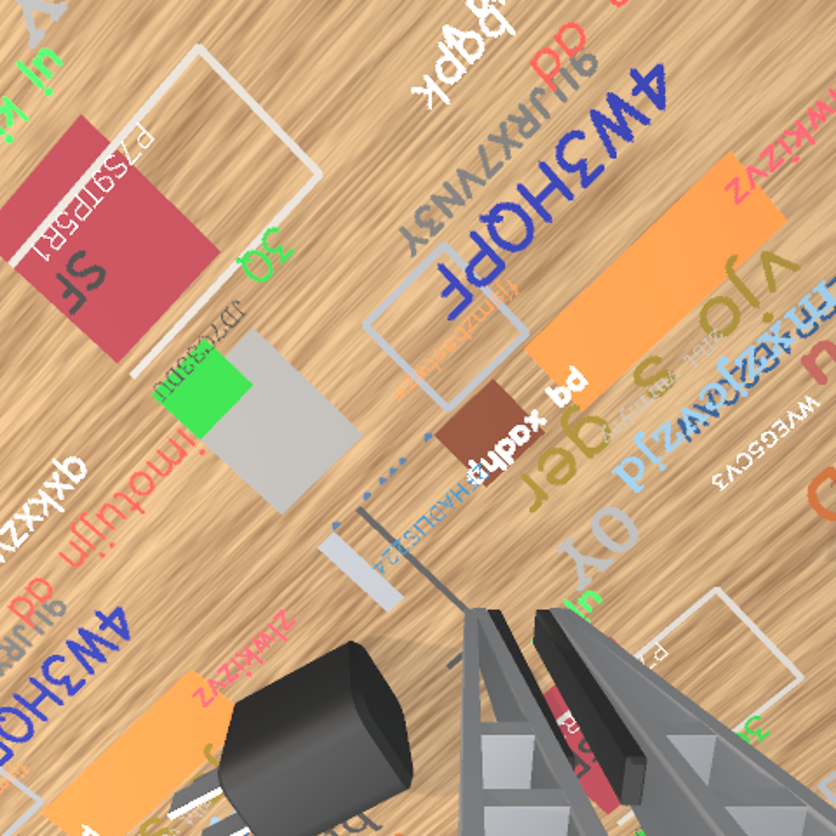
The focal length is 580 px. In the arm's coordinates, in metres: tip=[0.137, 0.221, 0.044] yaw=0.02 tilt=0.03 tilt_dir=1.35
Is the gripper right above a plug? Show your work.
Plug: pixel (309, 751)
Spot straight below the gripper: (445, 502)
Offset right in the image ≈ -0.035 m
Offset up in the image ≈ -0.048 m
Image right, in the arm's axes = (cos(yaw), sin(yaw)) = (cos(0.02), sin(0.02)) = (1.000, 0.020)
Image up, in the arm's axes = (-sin(yaw), cos(yaw)) = (-0.020, 1.000)
Move = offset right × image right + offset up × image up = -0.035 × (1.000, 0.020) + (-0.048) × (-0.020, 1.000) = (-0.034, -0.049) m
Target = tip + move = (0.137, 0.221) + (-0.034, -0.049) = (0.103, 0.172) m
Distance to move = √((-0.034)² + (-0.049)²) = 0.060 m
Lined up (within 0.02 m)? 0.060 ≥ 0.02, so no
